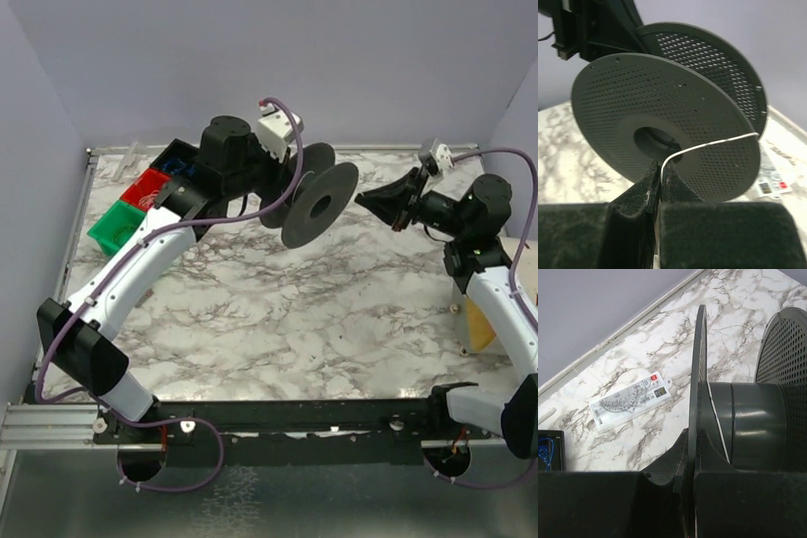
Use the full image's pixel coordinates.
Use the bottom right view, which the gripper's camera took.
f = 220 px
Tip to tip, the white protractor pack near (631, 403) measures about 19 cm.
